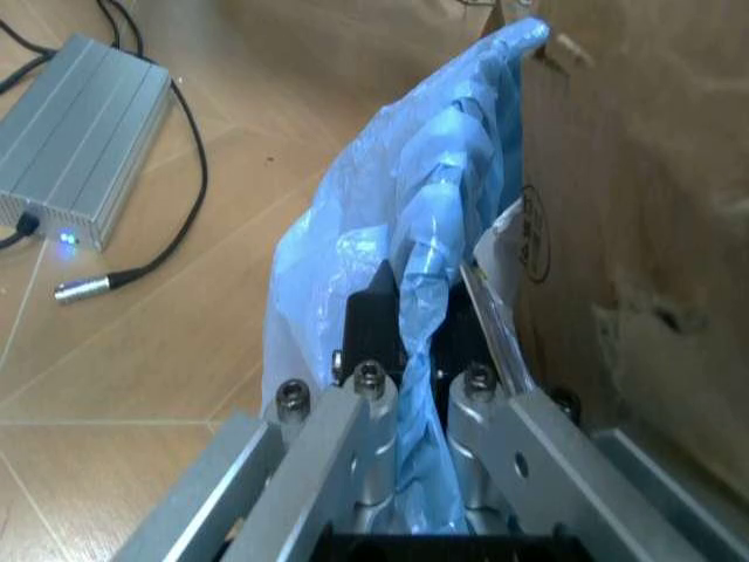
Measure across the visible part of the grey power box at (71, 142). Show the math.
Real size: about 24.3 cm
Endpoints: (38, 211), (116, 50)
Size in pixels = sqrt((116 - 38)^2 + (211 - 50)^2) = 179 px
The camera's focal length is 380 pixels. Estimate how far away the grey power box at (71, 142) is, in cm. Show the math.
Depth = focal length * real size / size in pixels = 380 * 24.3 / 179 = 51.6 cm
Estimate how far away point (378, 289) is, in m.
0.118
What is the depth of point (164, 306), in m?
0.465
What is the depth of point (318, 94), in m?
0.767
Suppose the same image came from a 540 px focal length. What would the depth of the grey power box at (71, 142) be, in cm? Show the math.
Depth = focal length * real size / size in pixels = 540 * 24.3 / 179 = 73.3 cm
